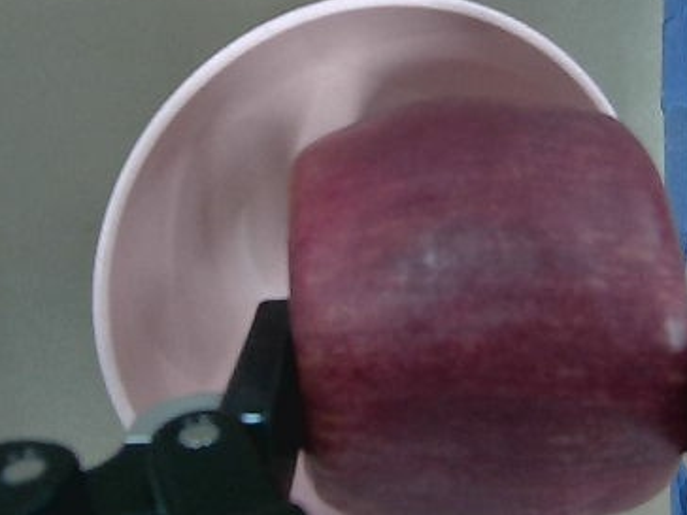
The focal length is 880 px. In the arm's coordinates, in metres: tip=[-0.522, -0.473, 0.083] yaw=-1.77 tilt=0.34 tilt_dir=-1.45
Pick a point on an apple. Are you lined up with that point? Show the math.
Apple: pixel (493, 331)
Going straight down, the gripper lands at: (486, 348)
Error right in the image ≈ -0.009 m
Error up in the image ≈ 0.013 m
Image right, in the arm's axes = (cos(yaw), sin(yaw)) = (cos(-1.77), sin(-1.77)) = (-0.198, -0.980)
Image up, in the arm's axes = (-sin(yaw), cos(yaw)) = (0.980, -0.198)
Move = error right × image right + error up × image up = -0.009 × (-0.198, -0.980) + 0.013 × (0.980, -0.198) = (0.015, 0.006) m
Target = tip + move = (-0.522, -0.473) + (0.015, 0.006) = (-0.507, -0.467) m
Distance to move = √(0.015² + 0.006²) = 0.016 m
Lined up (within 0.02 m)? 0.016 < 0.02, so yes
